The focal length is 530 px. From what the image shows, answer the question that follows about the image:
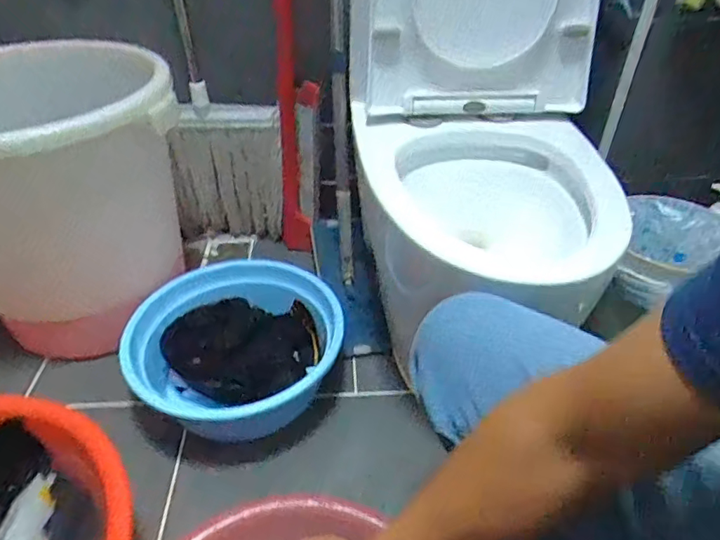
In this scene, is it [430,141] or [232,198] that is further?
[232,198]

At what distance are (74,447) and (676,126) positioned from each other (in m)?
1.25

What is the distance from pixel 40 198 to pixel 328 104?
1.905ft

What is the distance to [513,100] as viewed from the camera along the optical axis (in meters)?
0.96

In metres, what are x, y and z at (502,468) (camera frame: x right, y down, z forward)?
(0.109, 0.152, 0.401)

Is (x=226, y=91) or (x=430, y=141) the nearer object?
(x=430, y=141)

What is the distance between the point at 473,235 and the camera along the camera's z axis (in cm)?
115.7

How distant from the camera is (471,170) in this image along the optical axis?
1011 mm

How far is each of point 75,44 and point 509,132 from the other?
0.85 metres

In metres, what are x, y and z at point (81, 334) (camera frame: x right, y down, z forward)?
(-0.561, 0.131, 1.058)

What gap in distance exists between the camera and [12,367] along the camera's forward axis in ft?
3.83

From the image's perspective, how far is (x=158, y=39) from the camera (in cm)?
118.6

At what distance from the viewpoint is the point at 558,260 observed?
1162 mm

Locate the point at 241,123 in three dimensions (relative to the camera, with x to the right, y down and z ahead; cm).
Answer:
(-27.8, -34.5, 123.8)

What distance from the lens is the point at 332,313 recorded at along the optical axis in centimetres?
104.1

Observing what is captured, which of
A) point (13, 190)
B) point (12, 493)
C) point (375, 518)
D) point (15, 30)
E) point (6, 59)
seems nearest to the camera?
point (375, 518)

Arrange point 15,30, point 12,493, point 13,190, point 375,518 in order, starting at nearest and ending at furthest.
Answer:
point 375,518, point 12,493, point 13,190, point 15,30

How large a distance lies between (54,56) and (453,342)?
3.254 ft

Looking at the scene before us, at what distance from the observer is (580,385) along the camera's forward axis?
1.229 ft

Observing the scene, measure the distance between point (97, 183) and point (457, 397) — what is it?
0.83 m

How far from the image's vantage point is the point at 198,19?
116.1 cm

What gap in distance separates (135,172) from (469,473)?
0.90 metres

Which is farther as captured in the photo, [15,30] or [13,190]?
[15,30]
